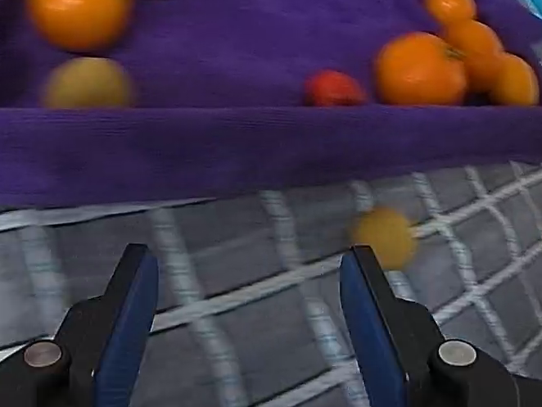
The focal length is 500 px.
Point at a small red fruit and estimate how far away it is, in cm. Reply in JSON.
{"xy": [336, 90], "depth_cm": 19.4}
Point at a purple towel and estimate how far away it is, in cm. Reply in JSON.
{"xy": [259, 151], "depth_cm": 16.0}
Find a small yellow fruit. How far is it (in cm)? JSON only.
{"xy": [386, 235], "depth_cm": 18.0}
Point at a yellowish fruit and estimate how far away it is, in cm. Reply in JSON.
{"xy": [88, 83], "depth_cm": 14.0}
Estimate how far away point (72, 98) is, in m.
0.137
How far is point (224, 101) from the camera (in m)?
0.192
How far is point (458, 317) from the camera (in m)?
0.190
